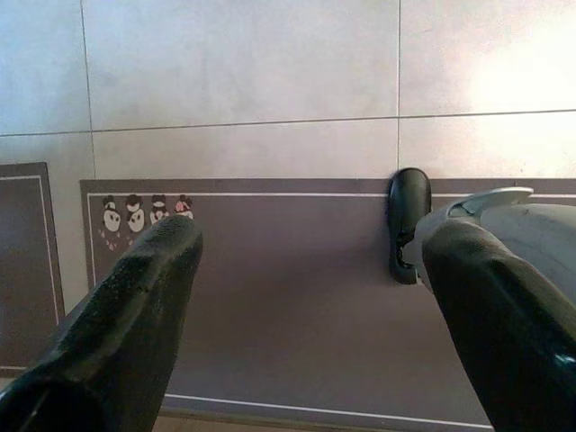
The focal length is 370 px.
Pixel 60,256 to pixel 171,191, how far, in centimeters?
about 26.6 cm
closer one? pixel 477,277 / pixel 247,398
pixel 477,277
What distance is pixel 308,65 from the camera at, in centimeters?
about 60.3 cm
